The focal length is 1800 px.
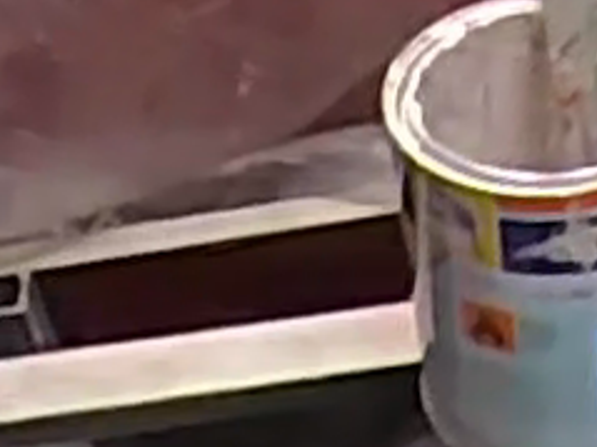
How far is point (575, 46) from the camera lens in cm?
88.1

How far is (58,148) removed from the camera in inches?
43.31

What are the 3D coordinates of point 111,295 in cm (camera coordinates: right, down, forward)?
(-11.4, 4.5, 110.9)

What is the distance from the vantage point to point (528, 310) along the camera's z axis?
0.83 metres

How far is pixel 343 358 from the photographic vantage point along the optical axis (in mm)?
1001

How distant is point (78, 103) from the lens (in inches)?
43.05

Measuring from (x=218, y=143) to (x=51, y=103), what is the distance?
0.11 meters

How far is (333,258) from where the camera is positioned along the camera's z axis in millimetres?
1102

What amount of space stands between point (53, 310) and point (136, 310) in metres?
0.05

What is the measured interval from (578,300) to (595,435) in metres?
0.10

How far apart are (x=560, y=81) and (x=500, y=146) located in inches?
2.08

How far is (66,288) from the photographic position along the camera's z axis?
1.11 m

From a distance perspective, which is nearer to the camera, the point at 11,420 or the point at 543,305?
the point at 543,305

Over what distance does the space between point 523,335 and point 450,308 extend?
0.04 m

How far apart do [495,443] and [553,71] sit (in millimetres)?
190

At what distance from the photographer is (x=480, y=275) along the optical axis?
823 millimetres

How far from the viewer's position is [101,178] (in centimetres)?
110.2

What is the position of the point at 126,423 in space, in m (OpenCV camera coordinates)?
(-0.097, 0.113, 1.022)

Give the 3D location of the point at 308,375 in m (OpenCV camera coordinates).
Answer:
(0.006, 0.085, 1.006)
